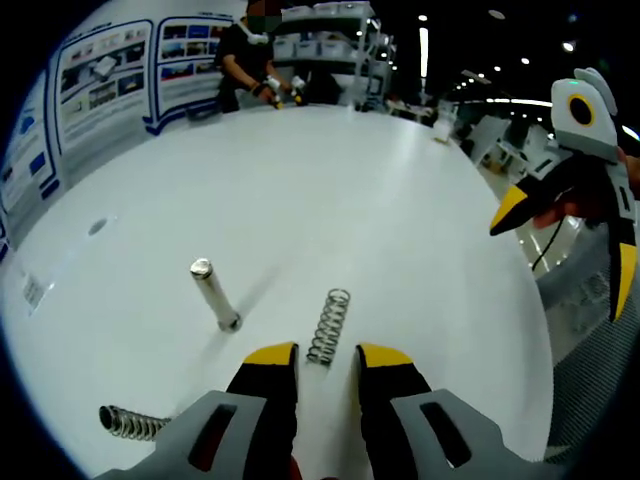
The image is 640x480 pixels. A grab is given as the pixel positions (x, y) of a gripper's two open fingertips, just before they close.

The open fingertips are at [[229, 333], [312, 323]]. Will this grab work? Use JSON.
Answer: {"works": false, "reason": "misses"}

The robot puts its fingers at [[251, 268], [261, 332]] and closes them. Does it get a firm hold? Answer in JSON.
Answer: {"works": false, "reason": "slips"}

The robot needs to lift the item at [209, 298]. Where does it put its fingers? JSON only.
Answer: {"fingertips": [[213, 326], [221, 280]]}

